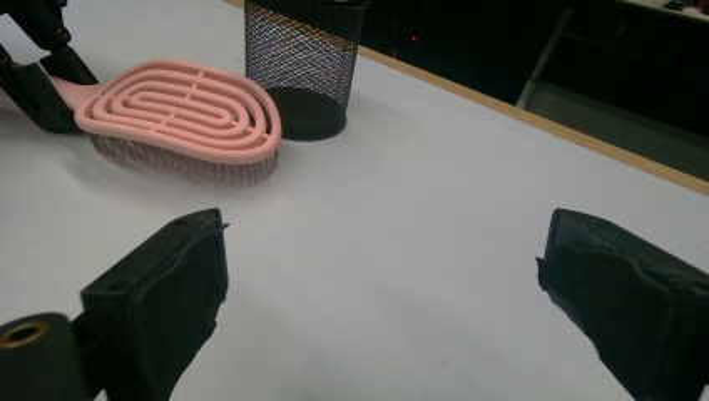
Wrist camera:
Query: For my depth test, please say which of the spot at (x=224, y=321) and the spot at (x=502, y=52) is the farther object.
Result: In terms of distance to the camera, between the spot at (x=224, y=321) and the spot at (x=502, y=52) the larger belongs to the spot at (x=502, y=52).
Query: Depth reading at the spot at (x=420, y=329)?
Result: From the lens, the spot at (x=420, y=329) is about 6.6 inches away.
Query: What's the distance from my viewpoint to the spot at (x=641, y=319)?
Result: The photo places the spot at (x=641, y=319) at a depth of 2.6 inches.
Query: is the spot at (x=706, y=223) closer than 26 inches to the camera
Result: Yes
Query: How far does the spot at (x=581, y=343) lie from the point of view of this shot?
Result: The depth of the spot at (x=581, y=343) is 6.9 inches.
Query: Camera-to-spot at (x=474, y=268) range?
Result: In camera coordinates, the spot at (x=474, y=268) has a depth of 7.9 inches.
